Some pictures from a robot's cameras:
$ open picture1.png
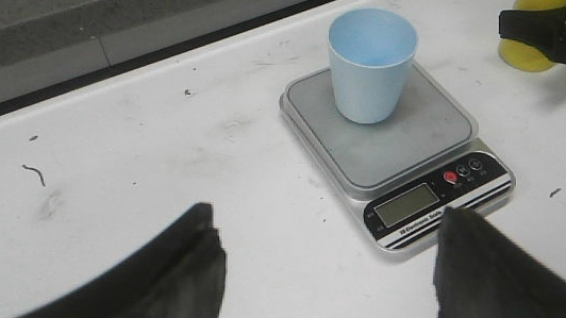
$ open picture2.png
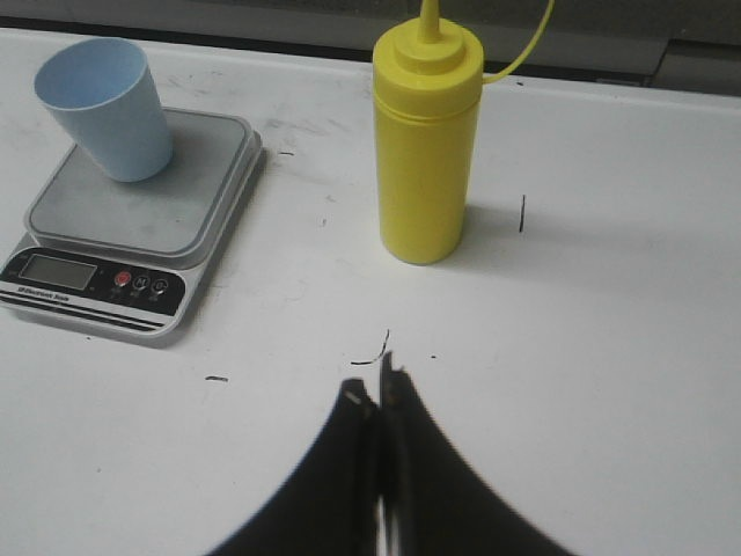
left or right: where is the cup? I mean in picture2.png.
Left
